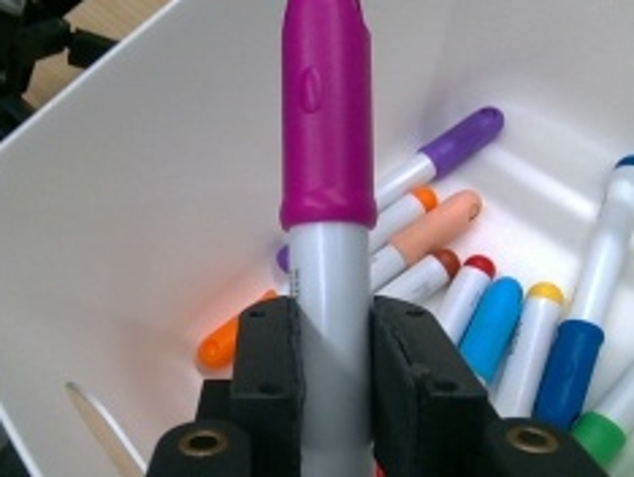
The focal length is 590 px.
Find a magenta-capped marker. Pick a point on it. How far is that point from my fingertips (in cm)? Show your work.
Where the fingertips would meet: at (327, 337), depth ≈ 11.2 cm
Magenta-capped marker: at (326, 182), depth ≈ 9.3 cm
Forward = object depth − fingertip depth = 9.3 − 11.2 = -1.9 cm
Right of the fingertips ≈ -0.2 cm
Down from the fingertips ≈ -2.5 cm
Distance = √(forward² + right² + down²) = √((-1.9)² + (-0.2)² + (-2.5)²) = 3.1 cm
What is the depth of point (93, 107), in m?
0.179
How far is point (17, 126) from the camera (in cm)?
30.1
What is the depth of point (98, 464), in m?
0.151
